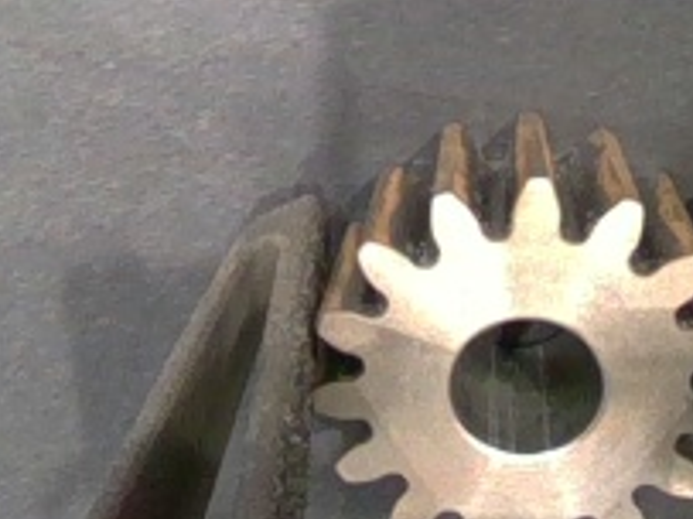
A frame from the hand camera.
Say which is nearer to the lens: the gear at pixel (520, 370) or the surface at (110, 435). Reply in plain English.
It looks like the gear at pixel (520, 370) is nearer.

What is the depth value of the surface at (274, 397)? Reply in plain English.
Roughly 3.5 in.

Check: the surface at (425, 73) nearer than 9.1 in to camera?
yes

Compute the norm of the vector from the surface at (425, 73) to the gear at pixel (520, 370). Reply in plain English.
My estimate is 1.3 in.

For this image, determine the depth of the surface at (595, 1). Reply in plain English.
Roughly 4.6 in from the viewpoint.

